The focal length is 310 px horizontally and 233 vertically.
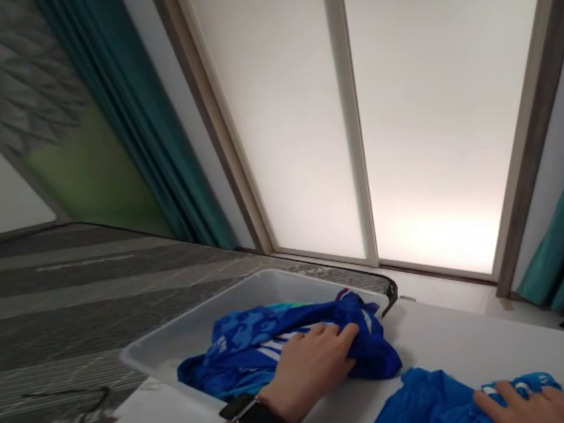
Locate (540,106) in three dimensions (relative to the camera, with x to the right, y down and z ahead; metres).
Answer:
(0.881, -0.509, 0.943)

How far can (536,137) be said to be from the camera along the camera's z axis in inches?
39.02

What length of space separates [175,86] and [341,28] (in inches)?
40.29

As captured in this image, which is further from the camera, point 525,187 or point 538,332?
point 525,187

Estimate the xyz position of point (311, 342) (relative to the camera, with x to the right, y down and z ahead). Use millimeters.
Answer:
(32, 219, 385)

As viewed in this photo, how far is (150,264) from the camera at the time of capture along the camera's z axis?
155.3 centimetres

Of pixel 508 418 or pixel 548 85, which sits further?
pixel 548 85

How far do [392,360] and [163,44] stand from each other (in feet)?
7.03

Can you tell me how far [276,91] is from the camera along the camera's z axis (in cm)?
174.8

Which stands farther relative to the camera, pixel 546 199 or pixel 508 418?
pixel 546 199

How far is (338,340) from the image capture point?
379 mm

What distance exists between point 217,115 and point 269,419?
207.3 centimetres

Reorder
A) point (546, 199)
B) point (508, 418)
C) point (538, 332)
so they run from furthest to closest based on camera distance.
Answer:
point (546, 199), point (538, 332), point (508, 418)

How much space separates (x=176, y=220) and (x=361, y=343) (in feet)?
7.79

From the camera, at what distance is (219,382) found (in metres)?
0.47

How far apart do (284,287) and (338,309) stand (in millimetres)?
233

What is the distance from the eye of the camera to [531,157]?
1037mm

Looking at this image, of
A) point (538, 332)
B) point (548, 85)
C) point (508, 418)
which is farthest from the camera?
point (548, 85)

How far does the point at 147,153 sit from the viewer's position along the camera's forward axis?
7.854ft

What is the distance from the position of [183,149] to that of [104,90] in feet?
1.64

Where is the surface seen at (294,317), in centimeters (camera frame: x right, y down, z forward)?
(1.5, 22.0, 49.3)

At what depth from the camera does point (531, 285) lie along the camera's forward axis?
3.808 feet

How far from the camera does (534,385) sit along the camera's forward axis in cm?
26.5
